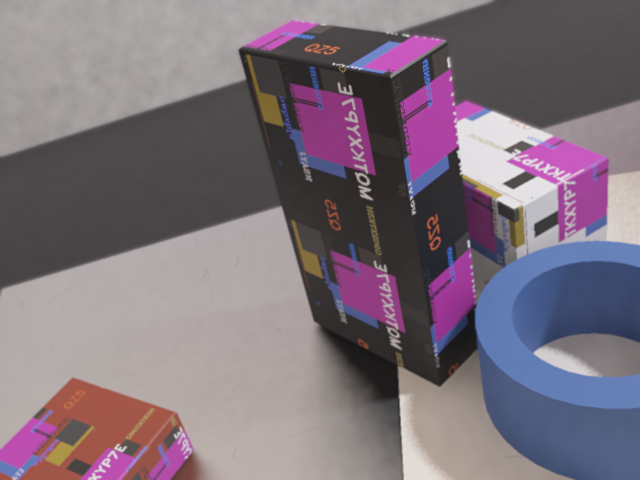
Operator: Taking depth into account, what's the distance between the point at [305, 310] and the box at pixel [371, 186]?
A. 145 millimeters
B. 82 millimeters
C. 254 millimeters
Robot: A.
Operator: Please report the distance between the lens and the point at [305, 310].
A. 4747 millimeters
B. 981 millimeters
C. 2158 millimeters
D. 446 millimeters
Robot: D.
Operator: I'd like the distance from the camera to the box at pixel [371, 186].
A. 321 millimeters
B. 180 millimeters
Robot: A.
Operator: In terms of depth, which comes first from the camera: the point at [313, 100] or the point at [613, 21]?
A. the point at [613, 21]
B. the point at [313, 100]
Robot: B.
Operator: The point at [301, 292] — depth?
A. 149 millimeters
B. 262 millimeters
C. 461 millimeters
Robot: C.
